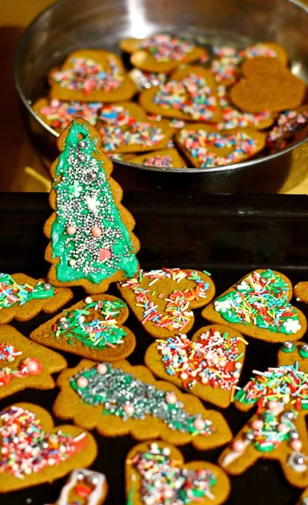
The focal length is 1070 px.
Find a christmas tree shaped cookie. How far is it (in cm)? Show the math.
Position in the image: (135, 405)
Edge pixels: (58, 383), (230, 432)
Span in pixels = sqrt((230 - 58)^2 + (432 - 383)^2) = 179 px
Actual span: about 9.8 cm
Distance = focal length * actual span / span in pixels = 1070 * 9.8 / 179 = 58.6 cm
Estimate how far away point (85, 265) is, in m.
0.634
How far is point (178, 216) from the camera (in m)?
0.633
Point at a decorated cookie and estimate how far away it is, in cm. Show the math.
Position in the image: (87, 215)
Edge pixels: (77, 118), (96, 291)
Span in pixels = sqrt((96 - 77)^2 + (291 - 118)^2) = 174 px
Actual span: about 10.2 cm
Distance = focal length * actual span / span in pixels = 1070 * 10.2 / 174 = 62.7 cm
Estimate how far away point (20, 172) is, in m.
0.773
